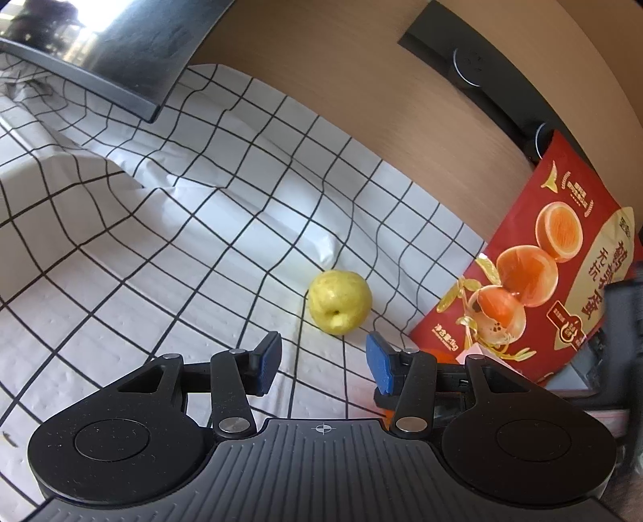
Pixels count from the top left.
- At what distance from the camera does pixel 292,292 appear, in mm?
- About 304 mm.
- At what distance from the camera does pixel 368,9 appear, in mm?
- About 266 mm.
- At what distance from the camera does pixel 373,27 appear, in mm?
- About 278 mm.
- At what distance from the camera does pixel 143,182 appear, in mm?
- About 252 mm.
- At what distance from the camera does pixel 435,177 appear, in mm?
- About 355 mm.
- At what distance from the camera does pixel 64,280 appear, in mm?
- About 142 mm.
